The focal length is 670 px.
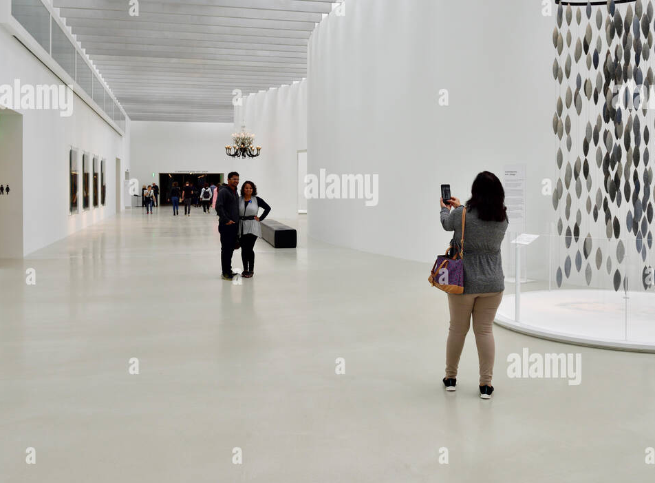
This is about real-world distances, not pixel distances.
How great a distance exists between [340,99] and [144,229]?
32.1ft

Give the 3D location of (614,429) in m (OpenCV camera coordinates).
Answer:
(1.77, 1.16, 4.10)

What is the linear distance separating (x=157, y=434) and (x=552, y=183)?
799 centimetres

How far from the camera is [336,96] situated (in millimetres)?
16839

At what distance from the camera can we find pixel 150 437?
13.1 feet

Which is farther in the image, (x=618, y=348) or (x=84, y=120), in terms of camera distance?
(x=84, y=120)

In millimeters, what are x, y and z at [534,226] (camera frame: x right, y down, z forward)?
(3300, -242, 10517)

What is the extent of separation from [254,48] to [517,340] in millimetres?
18193

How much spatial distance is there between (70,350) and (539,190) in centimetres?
735

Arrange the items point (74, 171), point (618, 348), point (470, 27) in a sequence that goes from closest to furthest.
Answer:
1. point (618, 348)
2. point (470, 27)
3. point (74, 171)

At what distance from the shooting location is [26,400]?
469cm

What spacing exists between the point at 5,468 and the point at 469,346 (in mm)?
4089

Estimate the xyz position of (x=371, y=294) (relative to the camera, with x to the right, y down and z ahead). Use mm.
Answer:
(613, 739, 9339)

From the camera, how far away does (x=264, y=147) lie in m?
32.1

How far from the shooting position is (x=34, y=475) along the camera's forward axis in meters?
3.44

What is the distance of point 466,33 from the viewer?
38.6 ft

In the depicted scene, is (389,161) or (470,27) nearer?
(470,27)

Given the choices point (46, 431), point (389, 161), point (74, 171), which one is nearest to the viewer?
point (46, 431)

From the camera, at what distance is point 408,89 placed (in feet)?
44.0

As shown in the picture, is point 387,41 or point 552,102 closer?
point 552,102

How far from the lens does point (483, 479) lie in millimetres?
3403

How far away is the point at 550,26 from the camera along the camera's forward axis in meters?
10.3

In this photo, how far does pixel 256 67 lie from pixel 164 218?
892 cm
